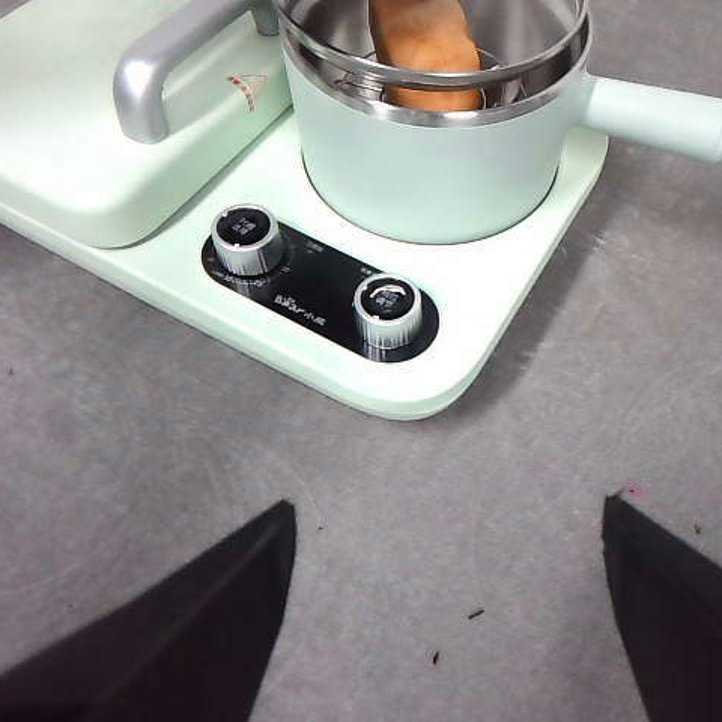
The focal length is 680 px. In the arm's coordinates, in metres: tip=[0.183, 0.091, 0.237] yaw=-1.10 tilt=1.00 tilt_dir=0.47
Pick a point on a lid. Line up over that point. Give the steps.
Lid: at (50, 158)
Going straight down, the gripper lands at: (446, 715)
Offset right in the picture ≈ -0.201 m
Offset up in the picture ≈ 0.234 m
Picture right, in the arm's axes = (cos(yaw), sin(yaw)) = (cos(-1.10), sin(-1.10)) = (0.454, -0.891)
Picture up, in the arm's axes = (-sin(yaw), cos(yaw)) = (0.891, 0.454)
Move = offset right * picture right + offset up * picture up = -0.201 * (0.454, -0.891) + 0.234 * (0.891, 0.454) = (0.117, 0.285) m
Target = tip + move = (0.183, 0.091) + (0.117, 0.285) = (0.300, 0.376) m
Distance to move = sqrt(0.117^2 + 0.285^2) = 0.308 m
Lined up before moving (within 0.02 m)? 0.308 >= 0.02, so no
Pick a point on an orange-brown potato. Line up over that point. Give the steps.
Orange-brown potato: at (417, 33)
Going straight down, the gripper lands at: (446, 715)
Offset right in the picture ≈ -0.017 m
Offset up in the picture ≈ 0.280 m
Picture right, in the arm's axes = (cos(yaw), sin(yaw)) = (cos(-1.10), sin(-1.10)) = (0.454, -0.891)
Picture up, in the arm's axes = (-sin(yaw), cos(yaw)) = (0.891, 0.454)
Move = offset right * picture right + offset up * picture up = -0.017 * (0.454, -0.891) + 0.280 * (0.891, 0.454) = (0.242, 0.142) m
Target = tip + move = (0.183, 0.091) + (0.242, 0.142) = (0.425, 0.233) m
Distance to move = sqrt(0.242^2 + 0.142^2) = 0.281 m
Lined up before moving (within 0.02 m)? 0.281 >= 0.02, so no
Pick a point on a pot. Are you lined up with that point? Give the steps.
Pot: at (421, 176)
Going straight down, the gripper lands at: (446, 715)
Offset right in the picture ≈ -0.014 m
Offset up in the picture ≈ 0.218 m
Picture right, in the arm's axes = (cos(yaw), sin(yaw)) = (cos(-1.10), sin(-1.10)) = (0.454, -0.891)
Picture up, in the arm's axes = (-sin(yaw), cos(yaw)) = (0.891, 0.454)
Move = offset right * picture right + offset up * picture up = -0.014 * (0.454, -0.891) + 0.218 * (0.891, 0.454) = (0.188, 0.111) m
Target = tip + move = (0.183, 0.091) + (0.188, 0.111) = (0.371, 0.202) m
Distance to move = sqrt(0.188^2 + 0.111^2) = 0.218 m
Lined up (within 0.02 m)? 0.218 >= 0.02, so no
